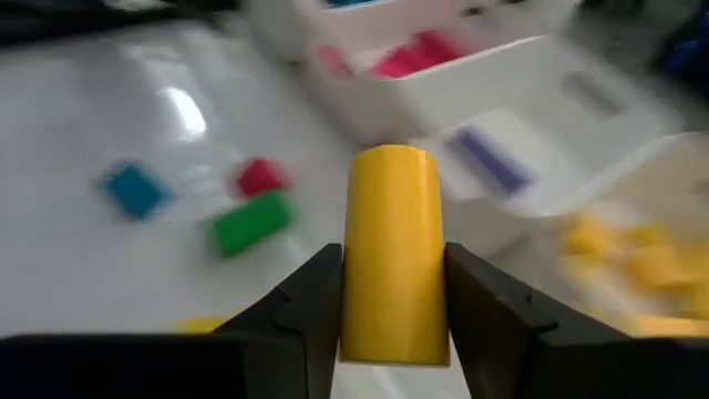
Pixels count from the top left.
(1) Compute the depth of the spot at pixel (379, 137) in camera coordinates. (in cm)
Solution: Roughly 31.7 centimeters.
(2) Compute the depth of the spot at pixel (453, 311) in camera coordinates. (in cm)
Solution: Roughly 9.2 centimeters.
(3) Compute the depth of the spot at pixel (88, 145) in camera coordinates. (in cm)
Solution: Roughly 29.7 centimeters.
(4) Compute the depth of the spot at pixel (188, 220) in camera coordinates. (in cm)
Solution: Roughly 26.9 centimeters.
